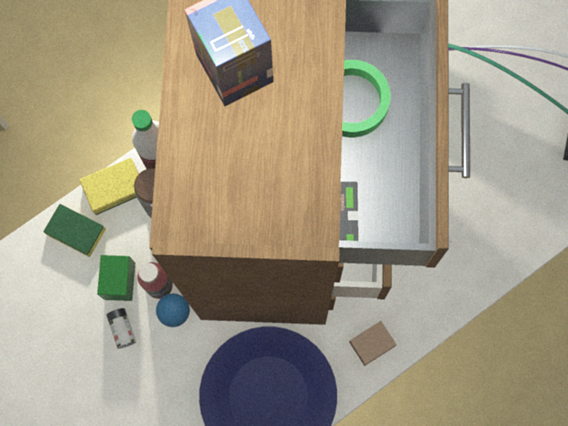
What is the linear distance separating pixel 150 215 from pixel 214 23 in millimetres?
662

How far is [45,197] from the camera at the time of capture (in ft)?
7.96

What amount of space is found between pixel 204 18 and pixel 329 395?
0.77 metres

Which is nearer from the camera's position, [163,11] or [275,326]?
[275,326]

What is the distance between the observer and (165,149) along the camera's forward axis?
110.7 cm

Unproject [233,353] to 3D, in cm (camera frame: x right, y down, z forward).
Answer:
(-8.4, 23.5, 158.6)

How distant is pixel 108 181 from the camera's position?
5.400ft

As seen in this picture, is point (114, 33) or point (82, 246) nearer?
point (82, 246)

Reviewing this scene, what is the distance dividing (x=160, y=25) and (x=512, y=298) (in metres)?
1.16

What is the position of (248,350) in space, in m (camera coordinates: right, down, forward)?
(-0.059, 0.230, 1.590)

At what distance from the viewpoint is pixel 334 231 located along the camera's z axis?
1079 mm

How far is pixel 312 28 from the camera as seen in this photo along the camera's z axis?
3.745 ft

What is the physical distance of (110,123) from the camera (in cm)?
247.4

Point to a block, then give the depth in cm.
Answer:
[116,277], 157.1 cm

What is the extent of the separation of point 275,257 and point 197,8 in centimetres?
28.7

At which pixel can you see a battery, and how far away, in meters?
(121,328), 1.580 meters

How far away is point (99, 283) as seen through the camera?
5.149ft

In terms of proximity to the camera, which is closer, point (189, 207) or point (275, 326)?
point (189, 207)

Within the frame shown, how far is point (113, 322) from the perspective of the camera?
1583 mm
